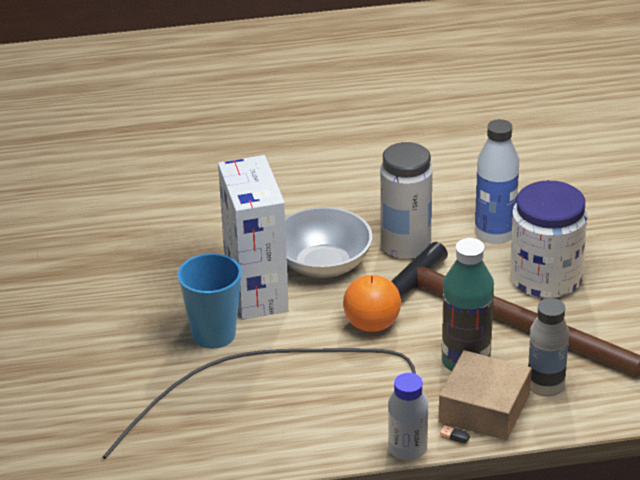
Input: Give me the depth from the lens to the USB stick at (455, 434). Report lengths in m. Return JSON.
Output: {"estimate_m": 1.97}
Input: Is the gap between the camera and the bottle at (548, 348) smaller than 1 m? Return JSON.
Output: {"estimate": false}
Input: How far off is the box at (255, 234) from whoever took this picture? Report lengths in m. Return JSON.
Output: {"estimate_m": 2.07}
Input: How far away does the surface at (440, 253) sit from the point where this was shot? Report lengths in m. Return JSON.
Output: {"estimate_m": 2.20}
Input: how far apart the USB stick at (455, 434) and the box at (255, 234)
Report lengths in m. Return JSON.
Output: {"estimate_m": 0.33}
